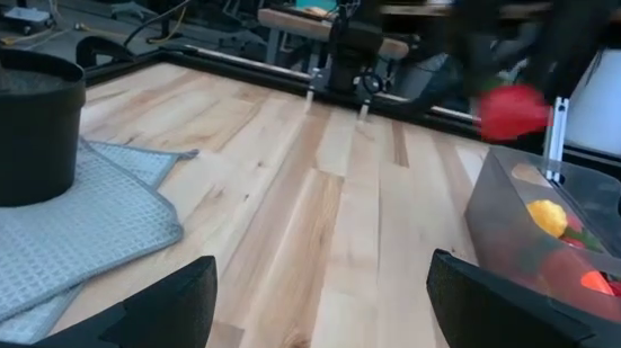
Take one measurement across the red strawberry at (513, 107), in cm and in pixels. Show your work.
Real size ~ 3.6 cm
Edge pixels: (512, 86), (516, 137)
Size in the image = sqrt((516 - 512)**2 + (137 - 86)**2) = 51 px
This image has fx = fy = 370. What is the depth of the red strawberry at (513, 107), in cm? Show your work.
Depth = focal length * real size / size in the image = 370 * 3.6 / 51 = 26.1 cm
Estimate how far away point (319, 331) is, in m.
0.259
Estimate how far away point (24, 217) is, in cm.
28.9
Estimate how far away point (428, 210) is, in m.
0.442
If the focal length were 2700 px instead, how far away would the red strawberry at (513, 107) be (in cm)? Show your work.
Depth = focal length * real size / size in the image = 2700 * 3.6 / 51 = 190.6 cm
